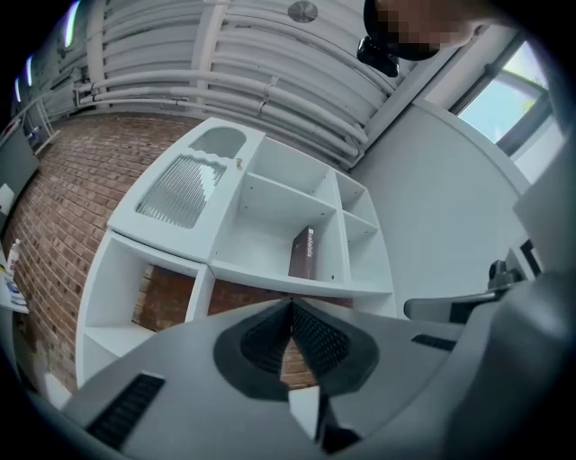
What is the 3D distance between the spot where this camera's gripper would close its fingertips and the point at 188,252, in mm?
257

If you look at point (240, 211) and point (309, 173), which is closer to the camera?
point (240, 211)

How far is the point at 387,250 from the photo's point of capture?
86.4 centimetres

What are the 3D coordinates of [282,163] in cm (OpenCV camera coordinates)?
(-3.5, -37.0, 71.0)

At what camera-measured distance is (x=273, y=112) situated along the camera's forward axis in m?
0.93

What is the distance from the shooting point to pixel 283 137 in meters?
1.18

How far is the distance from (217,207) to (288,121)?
112.2 cm

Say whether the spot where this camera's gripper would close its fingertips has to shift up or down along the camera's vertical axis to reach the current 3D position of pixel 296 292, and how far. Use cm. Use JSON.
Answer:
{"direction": "down", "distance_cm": 21.2}

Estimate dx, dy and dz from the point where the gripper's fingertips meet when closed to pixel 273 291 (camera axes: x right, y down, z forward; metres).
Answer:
(-0.078, 0.226, 0.473)

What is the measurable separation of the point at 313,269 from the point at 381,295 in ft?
1.13

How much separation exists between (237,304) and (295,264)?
0.967 ft

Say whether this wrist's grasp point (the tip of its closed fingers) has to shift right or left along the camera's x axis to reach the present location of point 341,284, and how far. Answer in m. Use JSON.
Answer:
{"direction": "right", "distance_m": 0.156}

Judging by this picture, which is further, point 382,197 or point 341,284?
point 382,197

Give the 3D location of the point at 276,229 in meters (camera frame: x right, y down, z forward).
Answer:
(-0.058, -0.003, 0.669)

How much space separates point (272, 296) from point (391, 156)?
1.47 meters

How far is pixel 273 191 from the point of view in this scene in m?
0.50

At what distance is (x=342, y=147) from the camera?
3.668 ft

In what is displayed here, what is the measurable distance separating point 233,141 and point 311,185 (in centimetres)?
50.9

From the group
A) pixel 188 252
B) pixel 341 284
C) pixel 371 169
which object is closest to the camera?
pixel 188 252

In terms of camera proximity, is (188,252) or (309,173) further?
(309,173)

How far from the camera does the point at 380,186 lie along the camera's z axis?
3.487ft

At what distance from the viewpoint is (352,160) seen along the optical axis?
123.8 cm

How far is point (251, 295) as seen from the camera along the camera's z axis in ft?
1.77

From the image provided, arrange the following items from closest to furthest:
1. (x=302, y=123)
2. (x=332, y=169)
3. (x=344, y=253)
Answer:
(x=344, y=253) → (x=332, y=169) → (x=302, y=123)

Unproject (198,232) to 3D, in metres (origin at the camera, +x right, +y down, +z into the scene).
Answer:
(-0.202, 0.005, 0.273)

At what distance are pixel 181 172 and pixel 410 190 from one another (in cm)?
130.3

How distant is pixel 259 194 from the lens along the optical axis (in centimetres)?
51.3
